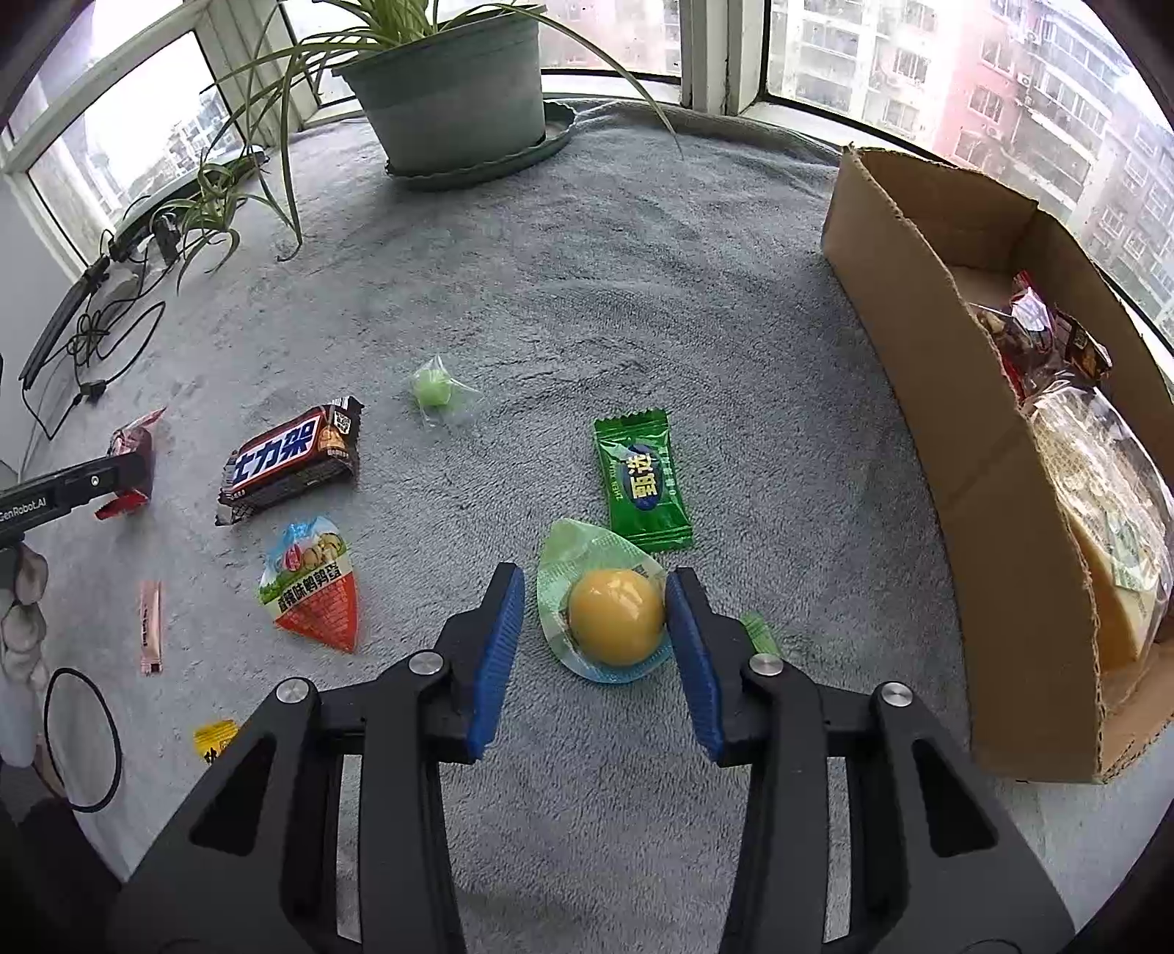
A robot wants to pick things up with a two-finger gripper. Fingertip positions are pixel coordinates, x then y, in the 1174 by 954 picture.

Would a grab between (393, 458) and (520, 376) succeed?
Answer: No

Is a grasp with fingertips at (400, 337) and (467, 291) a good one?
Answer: No

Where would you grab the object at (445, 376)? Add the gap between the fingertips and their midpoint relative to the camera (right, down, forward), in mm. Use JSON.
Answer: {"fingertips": [[399, 420], [476, 362]], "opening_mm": 39, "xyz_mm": [-60, -29, 171]}

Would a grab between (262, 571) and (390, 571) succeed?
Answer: Yes

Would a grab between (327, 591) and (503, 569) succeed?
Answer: No

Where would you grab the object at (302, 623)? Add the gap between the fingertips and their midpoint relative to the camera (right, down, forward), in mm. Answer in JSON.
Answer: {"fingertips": [[297, 663], [346, 501]], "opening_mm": 64, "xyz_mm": [-97, 42, 137]}

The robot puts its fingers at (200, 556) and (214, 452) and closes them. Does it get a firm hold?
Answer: No

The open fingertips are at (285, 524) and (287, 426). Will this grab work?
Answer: Yes

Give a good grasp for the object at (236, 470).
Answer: [[252, 561], [255, 426]]

